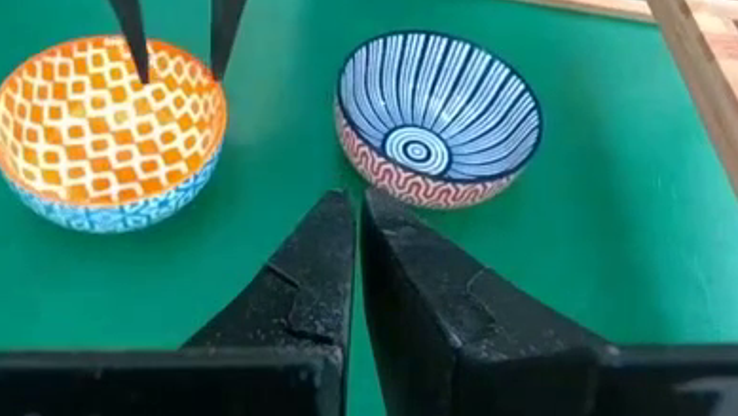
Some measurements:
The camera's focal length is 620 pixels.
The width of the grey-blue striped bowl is 4.7 inches.
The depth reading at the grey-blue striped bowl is 15.8 inches.
